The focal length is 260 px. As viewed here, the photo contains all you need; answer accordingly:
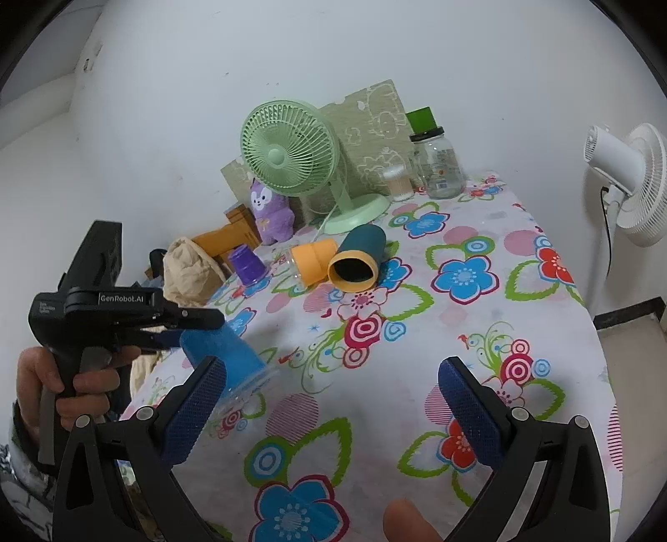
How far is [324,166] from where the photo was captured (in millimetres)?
454

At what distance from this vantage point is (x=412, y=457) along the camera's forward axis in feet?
0.477

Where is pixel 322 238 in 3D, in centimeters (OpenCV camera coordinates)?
(-2.0, -10.8, 58.8)

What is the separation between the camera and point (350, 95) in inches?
19.61

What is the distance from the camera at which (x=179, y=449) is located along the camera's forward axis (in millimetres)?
61

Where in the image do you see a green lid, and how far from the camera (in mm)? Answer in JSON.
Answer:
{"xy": [422, 120], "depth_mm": 389}

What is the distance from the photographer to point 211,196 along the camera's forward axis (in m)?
0.817

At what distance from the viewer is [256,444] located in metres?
0.210

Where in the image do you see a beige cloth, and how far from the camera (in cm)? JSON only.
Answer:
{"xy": [187, 267], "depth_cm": 85.3}

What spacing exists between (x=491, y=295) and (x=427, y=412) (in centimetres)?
13.8

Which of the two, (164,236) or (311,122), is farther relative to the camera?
(164,236)

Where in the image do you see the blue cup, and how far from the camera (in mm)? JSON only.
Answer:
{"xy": [225, 350], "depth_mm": 199}

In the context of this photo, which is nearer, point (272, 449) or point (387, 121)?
point (272, 449)

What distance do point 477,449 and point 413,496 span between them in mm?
98

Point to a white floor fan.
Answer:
(629, 179)

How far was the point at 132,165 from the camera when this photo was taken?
2.682 ft

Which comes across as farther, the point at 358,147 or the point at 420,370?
the point at 358,147

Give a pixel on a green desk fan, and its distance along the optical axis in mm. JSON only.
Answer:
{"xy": [292, 154], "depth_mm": 434}

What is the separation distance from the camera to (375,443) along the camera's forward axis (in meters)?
0.168

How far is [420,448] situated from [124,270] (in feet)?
5.568

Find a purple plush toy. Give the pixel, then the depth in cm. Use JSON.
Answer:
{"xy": [269, 212], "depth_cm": 67.7}

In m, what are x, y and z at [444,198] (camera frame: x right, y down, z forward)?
(0.226, -0.174, 0.459)

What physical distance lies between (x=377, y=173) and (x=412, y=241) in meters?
0.318
